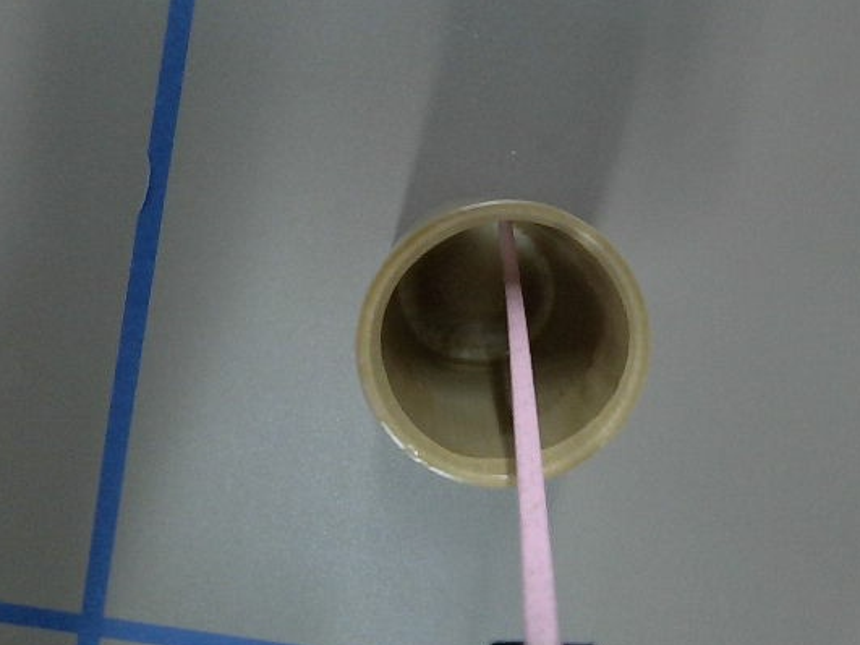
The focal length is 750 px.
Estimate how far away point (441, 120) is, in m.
0.326
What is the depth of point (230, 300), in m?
0.330
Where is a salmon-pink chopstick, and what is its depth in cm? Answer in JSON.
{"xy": [523, 427], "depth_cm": 19.8}
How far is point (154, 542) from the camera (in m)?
0.340
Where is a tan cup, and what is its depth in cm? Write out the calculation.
Pixel: (386, 378)
Edges: (357, 344), (648, 344)
Size in the image = 648 - 357 = 291 px
Physical size ≈ 8.6 cm
Depth = focal length × physical size / size in the image = 750 × 8.6 / 291 = 22.2 cm
